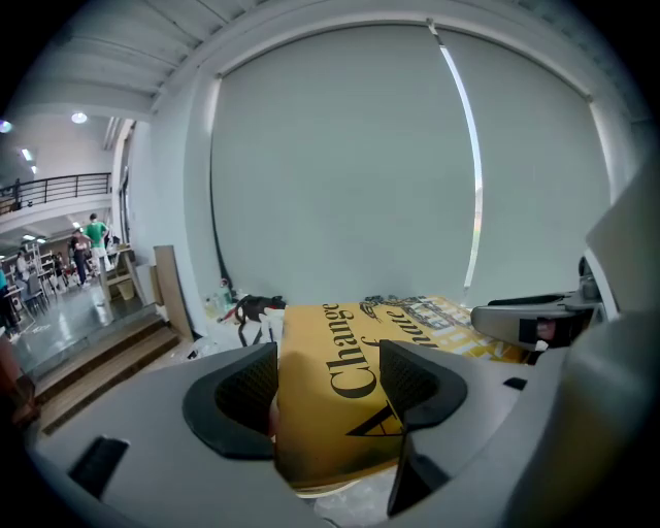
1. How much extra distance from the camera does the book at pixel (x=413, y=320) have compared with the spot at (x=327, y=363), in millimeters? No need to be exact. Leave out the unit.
34
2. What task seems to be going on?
The gripper seems to be picking up or moving a yellow book.
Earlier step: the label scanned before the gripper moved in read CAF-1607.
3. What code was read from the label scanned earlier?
CAF-1607
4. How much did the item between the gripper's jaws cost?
Can't tell from the photo.
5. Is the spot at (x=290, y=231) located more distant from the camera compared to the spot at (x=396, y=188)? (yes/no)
yes
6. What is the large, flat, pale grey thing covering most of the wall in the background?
A window blind.
